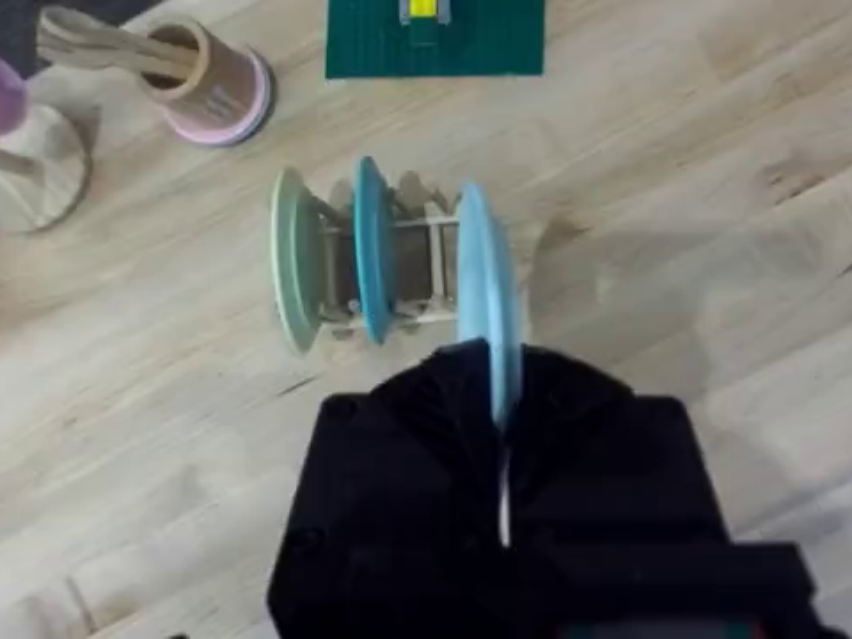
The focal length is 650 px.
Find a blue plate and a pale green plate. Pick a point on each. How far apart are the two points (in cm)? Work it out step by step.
Blue plate: pixel (370, 249), depth ≈ 34.7 cm
Pale green plate: pixel (293, 258), depth ≈ 35.9 cm
Difference across the image ≈ 4.5 cm
Depth difference = 35.9 − 34.7 = 1.2 cm
Straight-line distance = √(difference across the image² + depth difference²) = √(4.5² + 1.2²) = 4.7 cm
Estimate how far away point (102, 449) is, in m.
0.48
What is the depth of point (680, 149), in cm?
44.9
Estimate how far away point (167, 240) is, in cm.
48.5
